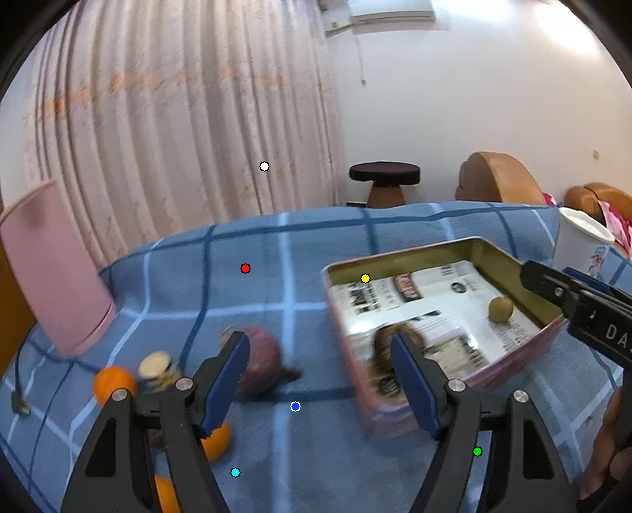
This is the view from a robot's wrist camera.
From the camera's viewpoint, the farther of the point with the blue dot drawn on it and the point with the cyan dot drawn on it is the point with the blue dot drawn on it.
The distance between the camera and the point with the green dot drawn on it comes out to 100 millimeters.
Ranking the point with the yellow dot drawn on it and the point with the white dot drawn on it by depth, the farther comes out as the point with the white dot drawn on it.
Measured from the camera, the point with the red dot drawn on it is 284 millimeters away.
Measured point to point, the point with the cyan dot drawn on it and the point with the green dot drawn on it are 159 millimeters apart.
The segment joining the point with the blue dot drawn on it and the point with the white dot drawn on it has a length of 1450 millimeters.
